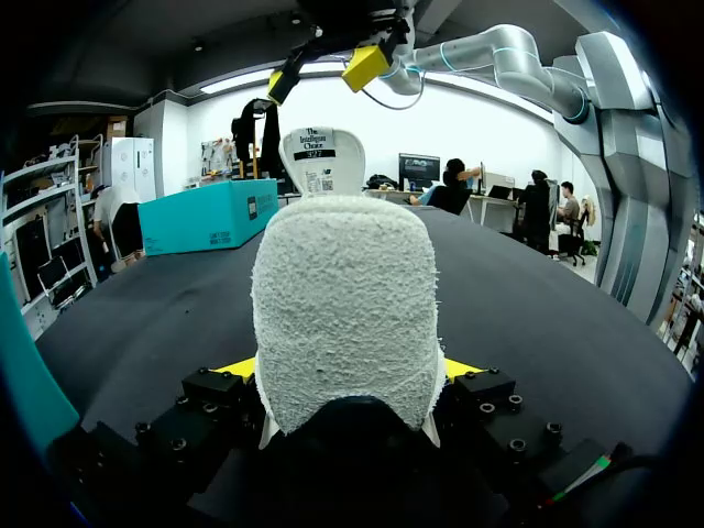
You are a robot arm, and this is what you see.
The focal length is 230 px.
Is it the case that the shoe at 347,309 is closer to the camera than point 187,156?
yes
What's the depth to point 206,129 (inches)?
102 in
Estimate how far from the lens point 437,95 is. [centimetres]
254 cm
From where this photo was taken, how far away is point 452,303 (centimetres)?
23 cm
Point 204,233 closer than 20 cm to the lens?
no
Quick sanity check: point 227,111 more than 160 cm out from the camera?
yes
